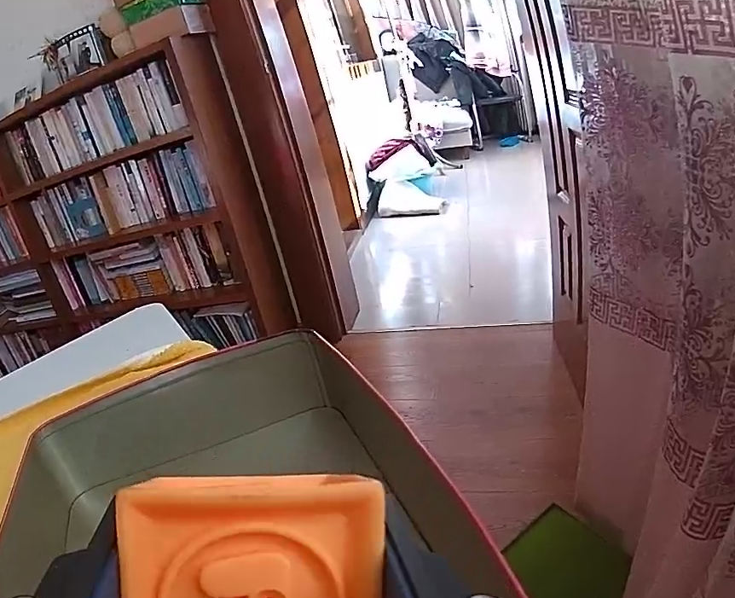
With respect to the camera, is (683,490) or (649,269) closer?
(683,490)

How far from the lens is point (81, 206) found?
5.049 feet

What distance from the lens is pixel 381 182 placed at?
3.18 m

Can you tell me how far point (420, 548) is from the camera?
9.0 centimetres

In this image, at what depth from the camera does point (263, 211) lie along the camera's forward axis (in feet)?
5.26

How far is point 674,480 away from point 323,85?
250.3 cm

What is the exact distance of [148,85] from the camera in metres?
1.32

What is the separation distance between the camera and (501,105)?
13.967ft

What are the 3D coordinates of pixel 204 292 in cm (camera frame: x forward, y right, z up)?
(159.0, -50.9, 2.6)

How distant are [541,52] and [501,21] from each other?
10.354 ft

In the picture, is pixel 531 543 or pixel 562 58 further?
pixel 562 58

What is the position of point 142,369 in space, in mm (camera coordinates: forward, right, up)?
(410, -189, -58)

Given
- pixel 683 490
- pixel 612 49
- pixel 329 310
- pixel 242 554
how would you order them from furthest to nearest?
pixel 329 310 > pixel 612 49 > pixel 683 490 > pixel 242 554

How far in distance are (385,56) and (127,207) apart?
3362 millimetres

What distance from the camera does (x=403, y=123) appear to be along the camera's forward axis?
3.89 metres

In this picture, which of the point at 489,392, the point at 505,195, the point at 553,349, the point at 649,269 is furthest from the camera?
the point at 505,195

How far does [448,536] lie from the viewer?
0.17 m

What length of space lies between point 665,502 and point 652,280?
28.8 cm

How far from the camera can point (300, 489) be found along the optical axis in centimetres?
9.0

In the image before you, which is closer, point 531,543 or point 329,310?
point 531,543

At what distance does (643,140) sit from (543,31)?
63.4 centimetres

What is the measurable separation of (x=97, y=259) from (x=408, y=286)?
1.22 meters

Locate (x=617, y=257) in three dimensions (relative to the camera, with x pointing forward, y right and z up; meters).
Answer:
(0.684, 0.359, 0.068)
